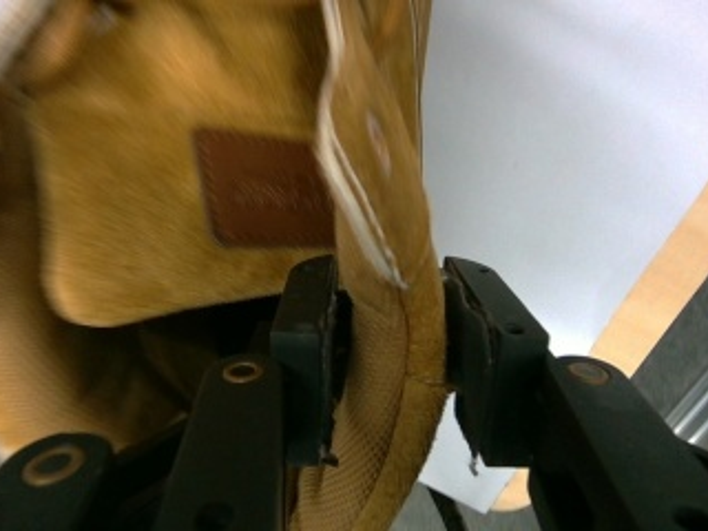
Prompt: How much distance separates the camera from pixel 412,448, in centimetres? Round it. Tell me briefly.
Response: Pixel 412,448 lies at roughly 9cm from the camera.

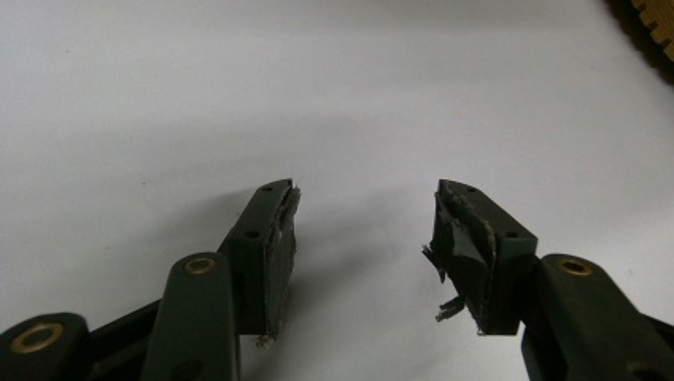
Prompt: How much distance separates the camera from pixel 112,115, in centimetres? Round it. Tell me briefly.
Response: Pixel 112,115 lies at roughly 12cm from the camera.

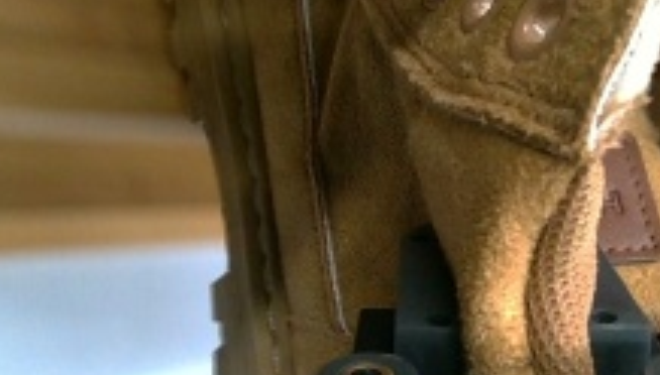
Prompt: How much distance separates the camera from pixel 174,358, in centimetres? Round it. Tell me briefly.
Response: Pixel 174,358 lies at roughly 38cm from the camera.

